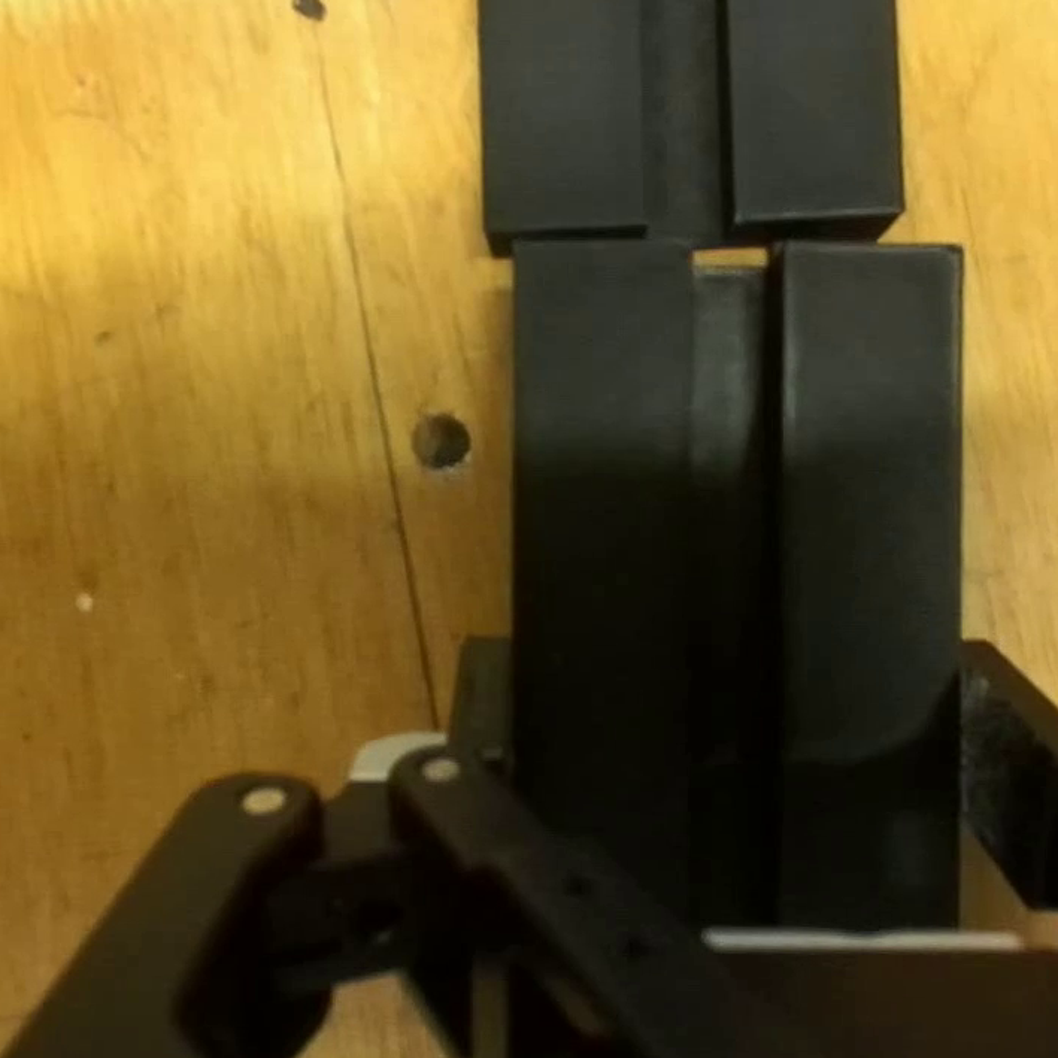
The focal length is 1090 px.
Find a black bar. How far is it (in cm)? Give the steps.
Pixel: (869, 296)
Opposite edges: (781, 585), (958, 585)
Span in pixels = 958 - 781 = 177 px
True span ≈ 2.5 cm
Distance from the camera = focal length · true span / span in pixels = 1090 · 2.5 / 177 = 15.4 cm
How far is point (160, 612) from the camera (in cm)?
18.1
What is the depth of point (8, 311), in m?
0.185
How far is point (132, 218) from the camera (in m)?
0.185
